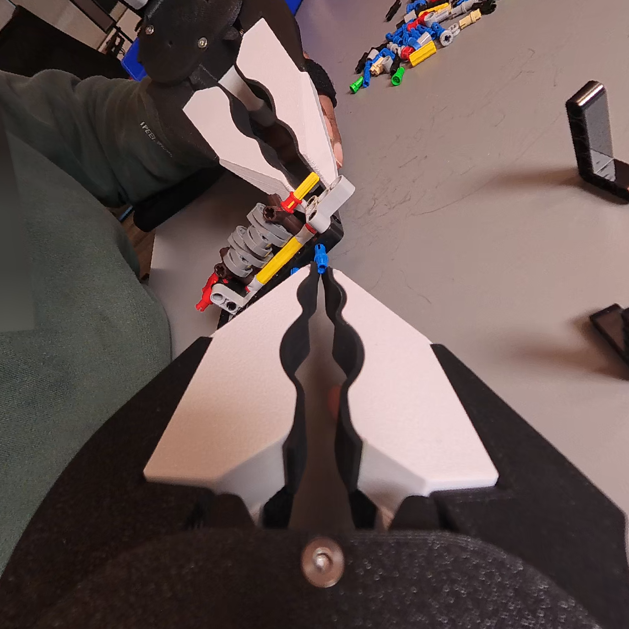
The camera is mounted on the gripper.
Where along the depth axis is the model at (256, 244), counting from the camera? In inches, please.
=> around 7.1 inches
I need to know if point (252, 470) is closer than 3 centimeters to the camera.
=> no
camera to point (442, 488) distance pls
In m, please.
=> around 0.063 meters
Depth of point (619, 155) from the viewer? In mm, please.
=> around 133 millimeters
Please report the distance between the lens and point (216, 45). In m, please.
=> around 0.198 meters
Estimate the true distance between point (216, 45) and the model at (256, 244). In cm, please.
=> around 11.5 centimeters
